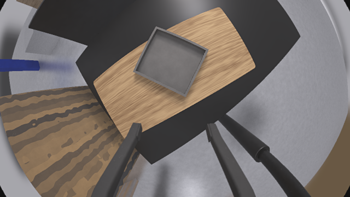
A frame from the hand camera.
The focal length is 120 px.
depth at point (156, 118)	42cm.
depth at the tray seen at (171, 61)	39cm.
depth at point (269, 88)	104cm.
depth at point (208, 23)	36cm.
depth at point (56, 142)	28cm.
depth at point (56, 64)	110cm.
